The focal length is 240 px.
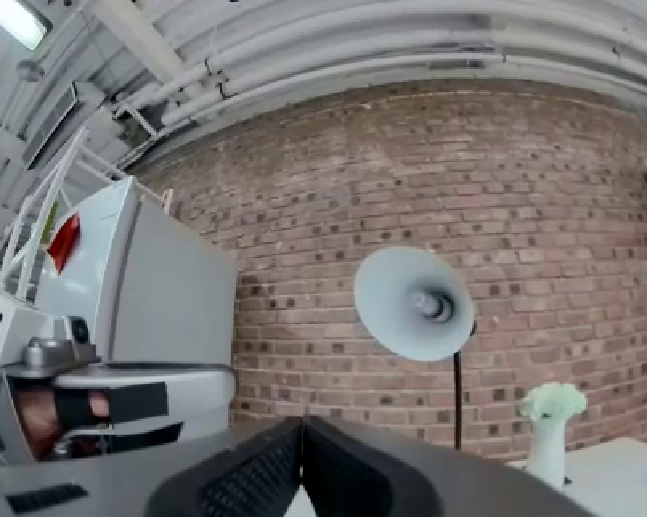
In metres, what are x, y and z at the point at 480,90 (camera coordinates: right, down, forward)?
(0.869, -0.942, 1.111)

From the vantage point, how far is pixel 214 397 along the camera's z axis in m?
0.12

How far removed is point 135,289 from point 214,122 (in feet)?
5.09

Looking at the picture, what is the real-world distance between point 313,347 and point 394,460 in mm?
825

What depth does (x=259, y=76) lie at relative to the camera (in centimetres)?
116.1

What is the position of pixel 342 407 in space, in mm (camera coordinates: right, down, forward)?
(73, 505, 738)

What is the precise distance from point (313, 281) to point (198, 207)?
836 mm

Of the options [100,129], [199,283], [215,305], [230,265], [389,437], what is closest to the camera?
[389,437]

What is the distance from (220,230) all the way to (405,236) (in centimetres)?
85.9

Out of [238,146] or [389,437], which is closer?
[389,437]

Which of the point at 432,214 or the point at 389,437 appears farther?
the point at 432,214

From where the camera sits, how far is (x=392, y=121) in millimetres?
1145

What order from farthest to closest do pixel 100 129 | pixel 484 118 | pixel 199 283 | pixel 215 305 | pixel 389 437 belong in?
1. pixel 100 129
2. pixel 484 118
3. pixel 215 305
4. pixel 199 283
5. pixel 389 437

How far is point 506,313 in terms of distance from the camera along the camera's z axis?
72.0 centimetres

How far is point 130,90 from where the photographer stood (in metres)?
1.36

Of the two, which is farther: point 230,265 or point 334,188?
point 334,188

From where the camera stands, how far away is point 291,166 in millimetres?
1185

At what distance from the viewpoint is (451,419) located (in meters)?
0.64

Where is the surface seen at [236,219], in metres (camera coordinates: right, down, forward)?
(-0.423, -0.200, 1.154)

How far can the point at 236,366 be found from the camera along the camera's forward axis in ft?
2.89

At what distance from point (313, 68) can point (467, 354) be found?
150.4 centimetres

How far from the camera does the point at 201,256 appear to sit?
0.75 meters

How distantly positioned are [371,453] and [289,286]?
902 mm
